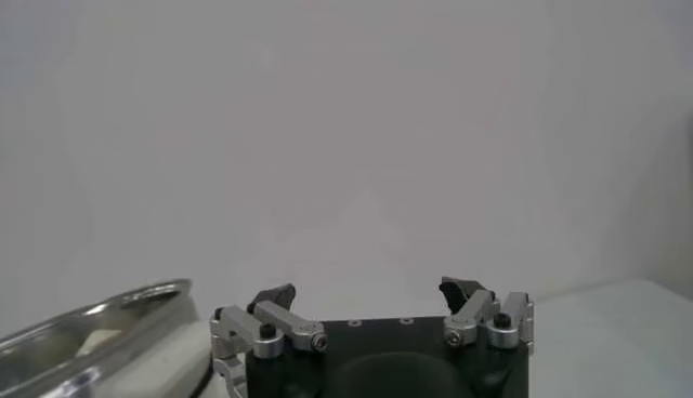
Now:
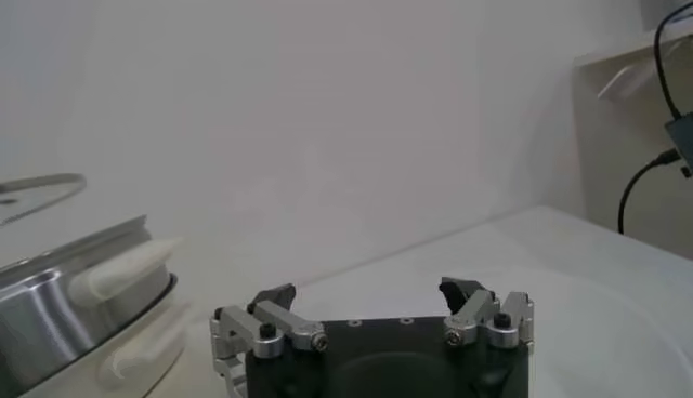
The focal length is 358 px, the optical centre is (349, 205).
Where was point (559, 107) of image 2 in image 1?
[669, 164]
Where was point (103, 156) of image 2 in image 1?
[158, 195]
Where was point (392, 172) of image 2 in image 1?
[459, 229]
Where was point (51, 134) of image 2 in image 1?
[112, 172]
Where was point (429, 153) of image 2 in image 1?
[504, 210]
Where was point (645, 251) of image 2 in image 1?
out of view
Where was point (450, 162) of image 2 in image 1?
[529, 222]
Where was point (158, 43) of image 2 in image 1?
[219, 85]
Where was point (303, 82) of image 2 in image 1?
[366, 128]
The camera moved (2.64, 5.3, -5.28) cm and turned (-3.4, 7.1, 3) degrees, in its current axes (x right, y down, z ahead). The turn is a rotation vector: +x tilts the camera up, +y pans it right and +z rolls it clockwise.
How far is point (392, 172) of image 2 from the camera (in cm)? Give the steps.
Same point in image 1: (459, 229)
Lens distortion: small
Without the rotation = (459, 229) rotated by (3.4, -7.1, -3) degrees = (412, 203)
Parallax in y = 203 - 172 = 31 px
Pixels from centre = 203 - 205 = -2 px
Depth = (focal length × move down - pixels from centre × move ahead) / parallax = (358 × 5.3 - (-2) × (-5.28)) / 31 = (1897.4 - 10.56) / 31 = 1886.84 / 31 = 60.9 cm
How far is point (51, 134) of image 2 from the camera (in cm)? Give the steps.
Same point in image 1: (112, 172)
Lens distortion: small
Without the rotation = (112, 172) rotated by (3.4, -7.1, -3) degrees = (38, 161)
Parallax in y = 161 - 134 = 27 px
Pixels from centre = 161 - 205 = -44 px
Depth = (focal length × move down - pixels from centre × move ahead) / parallax = (358 × 5.3 - (-44) × (-5.28)) / 27 = (1897.4 - 232.32) / 27 = 1665.08 / 27 = 61.7 cm
